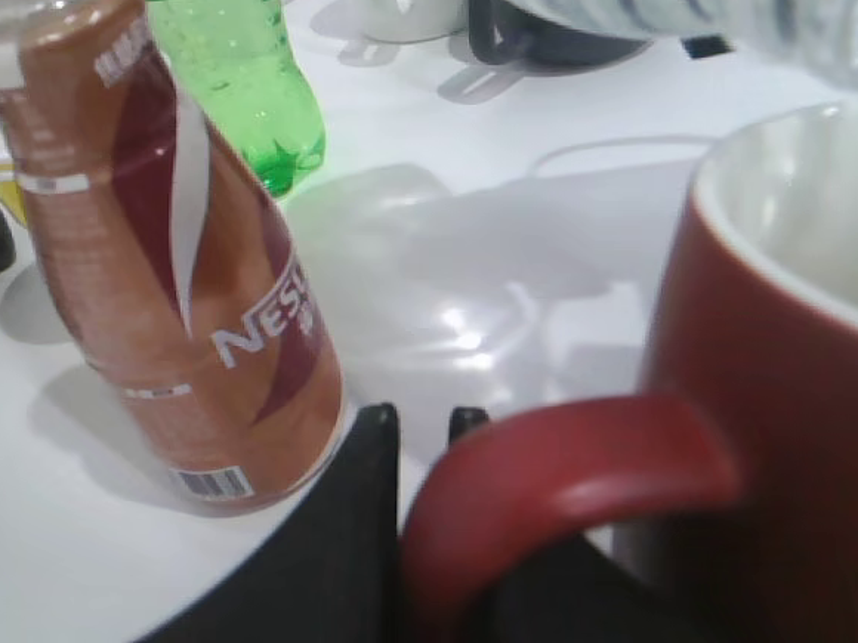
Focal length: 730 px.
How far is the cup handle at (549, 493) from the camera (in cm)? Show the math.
Actual size ≈ 3.5 cm
Edge pixels: (402, 563), (705, 419)
Apparent size = √((705 - 402)² + (563 - 419)²) = 335 px
Depth = focal length · actual size / apparent size = 730 · 3.5 / 335 = 7.6 cm
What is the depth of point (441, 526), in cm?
7.3
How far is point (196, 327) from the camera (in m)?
0.16
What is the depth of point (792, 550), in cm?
6.8
